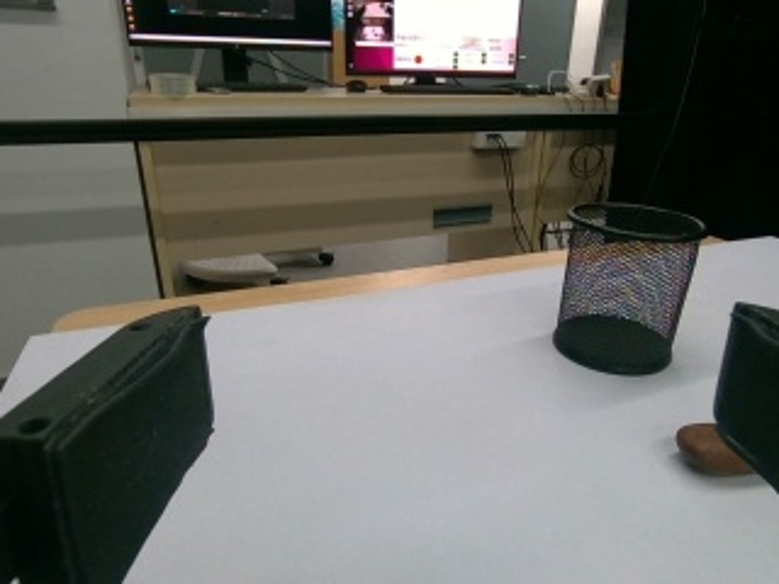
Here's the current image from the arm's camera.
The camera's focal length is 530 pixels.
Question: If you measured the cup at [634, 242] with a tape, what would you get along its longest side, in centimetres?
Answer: That's around 12.3 centimetres.

